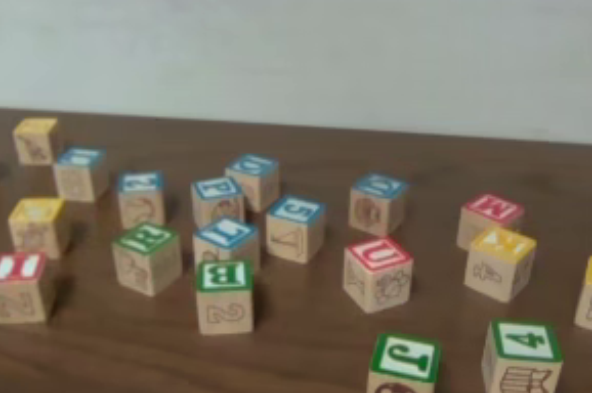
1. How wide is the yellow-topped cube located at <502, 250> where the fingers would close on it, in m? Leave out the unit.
0.04
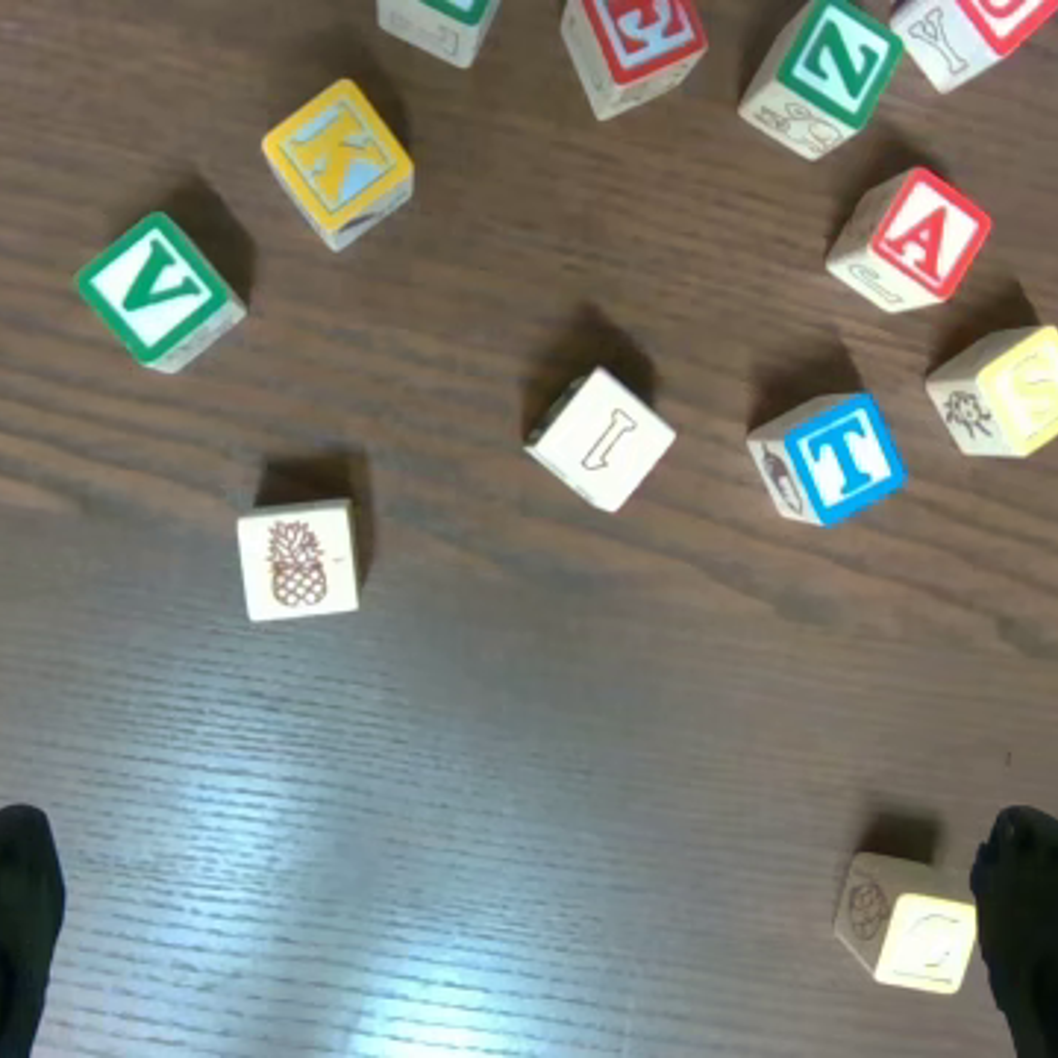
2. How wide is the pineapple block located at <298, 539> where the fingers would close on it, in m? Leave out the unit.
0.03
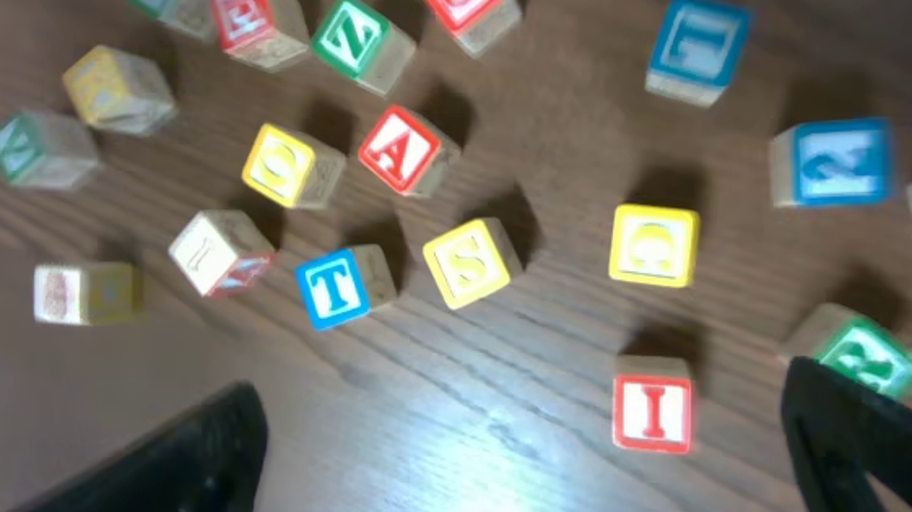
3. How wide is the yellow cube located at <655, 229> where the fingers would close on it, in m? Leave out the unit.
0.03
